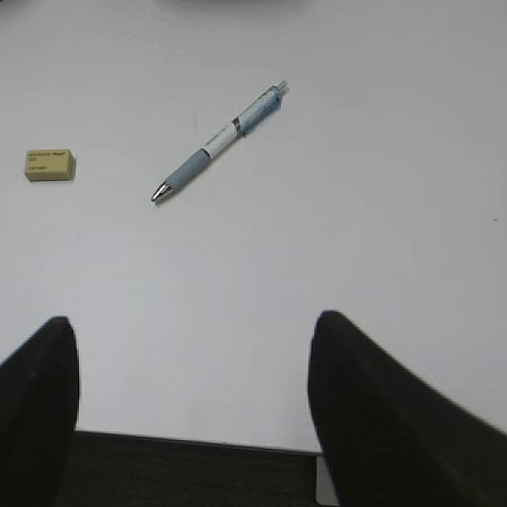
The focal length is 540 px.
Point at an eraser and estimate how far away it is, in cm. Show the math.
Location: (46, 165)
Endpoints: (25, 165), (74, 165)
Size in the image = 74 - 25 = 49 px
Real size: about 3.4 cm
Distance from the camera = focal length * real size / size in the image = 540 * 3.4 / 49 = 37.5 cm
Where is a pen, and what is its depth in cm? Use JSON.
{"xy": [268, 103], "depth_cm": 41.0}
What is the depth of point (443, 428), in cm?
7.5
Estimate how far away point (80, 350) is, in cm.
33.6
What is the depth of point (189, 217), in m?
0.38
